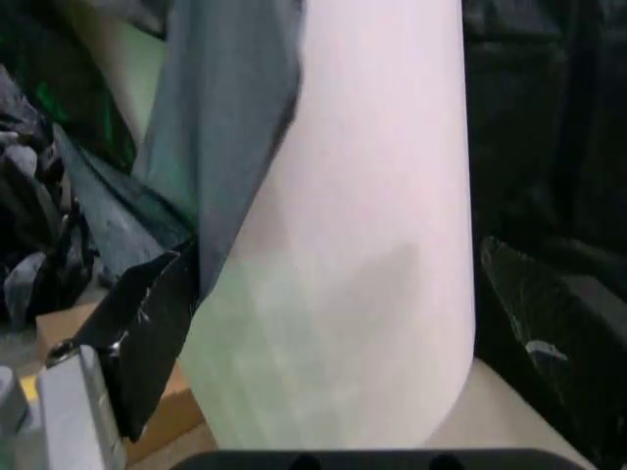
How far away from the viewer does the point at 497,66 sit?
10.88 inches

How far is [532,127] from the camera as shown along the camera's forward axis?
0.863 feet

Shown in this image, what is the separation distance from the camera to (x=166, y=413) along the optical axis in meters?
0.458

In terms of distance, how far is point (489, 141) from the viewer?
284 mm

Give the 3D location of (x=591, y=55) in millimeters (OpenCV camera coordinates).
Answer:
(215, -104, 236)

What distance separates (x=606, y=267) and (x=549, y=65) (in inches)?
4.99

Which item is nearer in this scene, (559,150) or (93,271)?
(559,150)

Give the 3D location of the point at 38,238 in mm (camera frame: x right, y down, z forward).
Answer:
(-516, -1, 605)

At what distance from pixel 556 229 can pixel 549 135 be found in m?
0.058

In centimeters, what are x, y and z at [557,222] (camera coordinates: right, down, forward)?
(20.4, -1.0, 25.5)

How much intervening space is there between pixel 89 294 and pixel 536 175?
0.863m

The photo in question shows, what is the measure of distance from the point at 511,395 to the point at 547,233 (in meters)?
0.126

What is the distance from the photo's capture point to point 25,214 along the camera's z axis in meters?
0.592

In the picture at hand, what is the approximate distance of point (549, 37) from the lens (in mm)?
253

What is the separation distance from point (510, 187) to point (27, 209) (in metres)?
0.773

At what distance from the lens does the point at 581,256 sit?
243 millimetres

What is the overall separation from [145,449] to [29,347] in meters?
0.316

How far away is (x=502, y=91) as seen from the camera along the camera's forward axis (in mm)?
275

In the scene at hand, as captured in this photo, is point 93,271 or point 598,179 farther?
point 93,271

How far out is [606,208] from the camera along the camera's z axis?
9.10 inches
